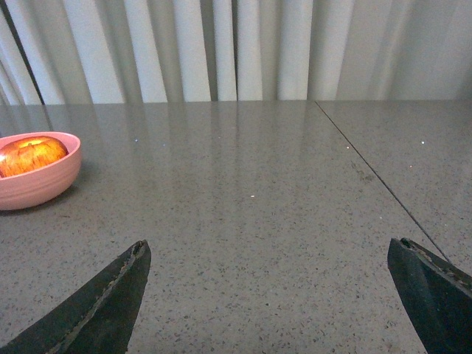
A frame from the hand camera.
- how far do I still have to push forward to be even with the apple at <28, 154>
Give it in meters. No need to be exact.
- Around 0.22 m forward.
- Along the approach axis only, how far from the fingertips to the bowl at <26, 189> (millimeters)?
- About 182 mm, forward only.
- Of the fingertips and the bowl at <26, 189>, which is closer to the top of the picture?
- The bowl at <26, 189> is closer to the top edge than the fingertips.
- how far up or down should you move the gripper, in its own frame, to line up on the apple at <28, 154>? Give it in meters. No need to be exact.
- The gripper should go 0.07 m down.
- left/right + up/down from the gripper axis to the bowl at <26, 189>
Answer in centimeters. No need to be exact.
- It's 23 cm to the left and 9 cm down.
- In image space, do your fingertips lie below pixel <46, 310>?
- No.
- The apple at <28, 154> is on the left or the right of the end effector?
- left
